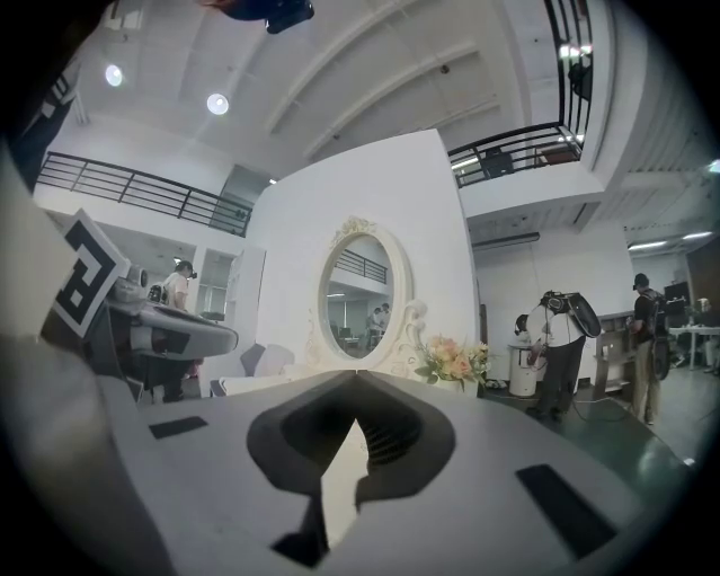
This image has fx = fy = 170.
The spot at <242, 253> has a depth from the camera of 178 cm.
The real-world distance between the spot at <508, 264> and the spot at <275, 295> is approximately 323 cm.
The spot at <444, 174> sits 58 cm from the camera.
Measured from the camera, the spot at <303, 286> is 111 cm away.
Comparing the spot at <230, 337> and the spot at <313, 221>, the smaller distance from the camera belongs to the spot at <230, 337>.
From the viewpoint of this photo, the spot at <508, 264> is 218 cm away.
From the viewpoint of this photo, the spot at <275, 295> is 143 cm away.
